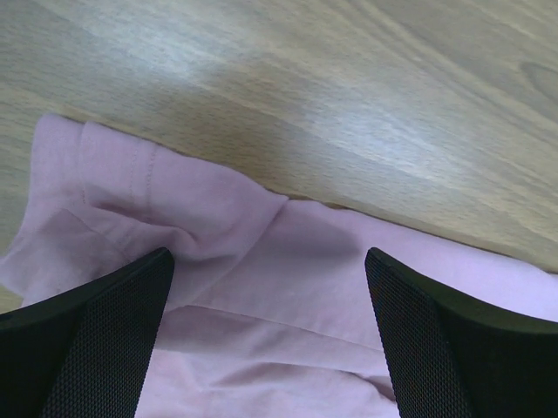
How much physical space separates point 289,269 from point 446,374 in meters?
0.097

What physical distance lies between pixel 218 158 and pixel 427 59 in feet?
0.344

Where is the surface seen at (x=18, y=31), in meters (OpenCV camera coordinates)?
(-0.097, -0.067, 0.125)

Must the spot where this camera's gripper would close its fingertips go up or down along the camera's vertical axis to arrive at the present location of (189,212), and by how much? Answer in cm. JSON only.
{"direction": "up", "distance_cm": 1.9}

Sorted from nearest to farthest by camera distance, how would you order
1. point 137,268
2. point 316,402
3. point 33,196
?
point 137,268
point 33,196
point 316,402

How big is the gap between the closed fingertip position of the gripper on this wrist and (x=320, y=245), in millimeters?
32

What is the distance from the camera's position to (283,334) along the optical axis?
0.175 meters

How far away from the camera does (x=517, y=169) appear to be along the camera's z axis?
18.0 centimetres

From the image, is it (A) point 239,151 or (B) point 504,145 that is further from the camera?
(B) point 504,145

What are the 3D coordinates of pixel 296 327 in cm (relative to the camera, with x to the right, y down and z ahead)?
(0.8, 6.0, 17.8)

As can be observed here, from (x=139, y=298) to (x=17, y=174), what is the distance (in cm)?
7.9

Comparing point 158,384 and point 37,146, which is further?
point 158,384

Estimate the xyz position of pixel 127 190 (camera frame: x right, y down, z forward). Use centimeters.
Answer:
(-6.4, -1.0, 14.2)

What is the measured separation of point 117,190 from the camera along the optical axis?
5.57 inches

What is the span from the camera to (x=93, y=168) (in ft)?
0.454

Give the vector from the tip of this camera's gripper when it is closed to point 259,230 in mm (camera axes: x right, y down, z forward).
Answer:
(-4, -11, 6)

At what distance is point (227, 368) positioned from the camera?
0.177 m

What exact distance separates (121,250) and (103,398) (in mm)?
63

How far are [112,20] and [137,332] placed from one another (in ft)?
0.379

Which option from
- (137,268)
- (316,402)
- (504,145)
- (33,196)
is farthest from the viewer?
(316,402)

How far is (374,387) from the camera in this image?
202 mm

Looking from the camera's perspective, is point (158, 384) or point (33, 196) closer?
point (33, 196)

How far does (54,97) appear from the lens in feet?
0.435

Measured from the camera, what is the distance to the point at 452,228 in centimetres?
18.4

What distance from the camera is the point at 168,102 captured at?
0.141 metres

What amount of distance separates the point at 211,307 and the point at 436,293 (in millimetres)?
106

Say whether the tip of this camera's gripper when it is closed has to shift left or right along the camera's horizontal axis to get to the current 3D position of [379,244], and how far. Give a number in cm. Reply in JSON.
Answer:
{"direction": "right", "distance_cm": 5.8}
